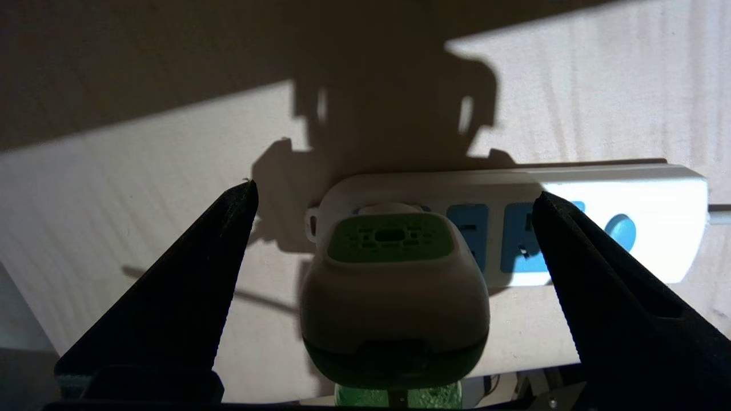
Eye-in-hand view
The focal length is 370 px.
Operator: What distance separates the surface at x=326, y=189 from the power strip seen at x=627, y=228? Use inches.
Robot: About 5.5 in
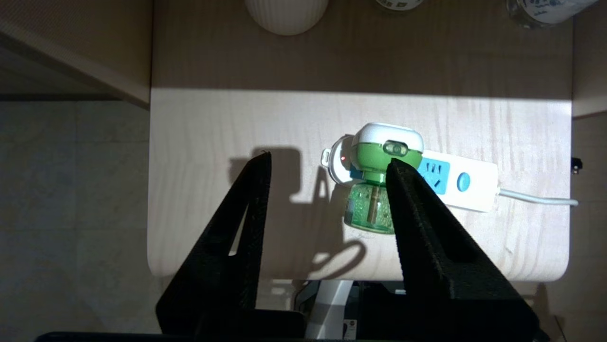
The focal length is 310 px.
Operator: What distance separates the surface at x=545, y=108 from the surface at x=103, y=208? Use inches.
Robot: About 50.2 in
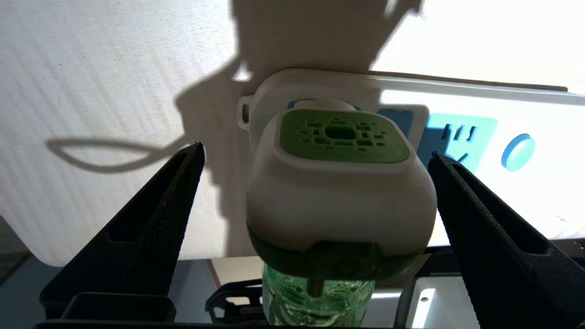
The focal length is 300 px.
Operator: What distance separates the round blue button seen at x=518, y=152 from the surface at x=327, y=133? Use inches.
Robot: About 4.7 in
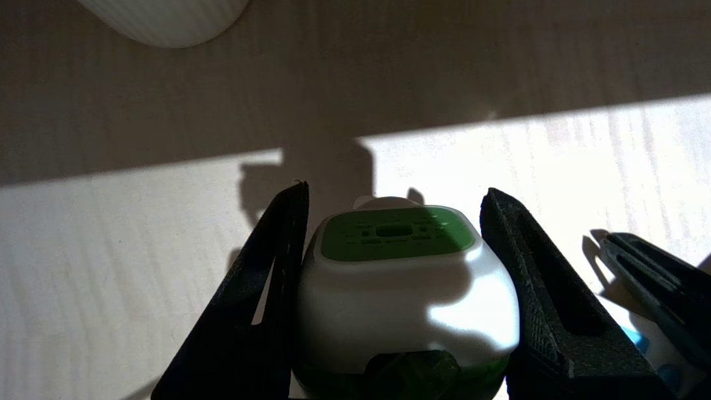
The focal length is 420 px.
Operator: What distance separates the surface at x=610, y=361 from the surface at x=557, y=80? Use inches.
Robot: About 8.4 in
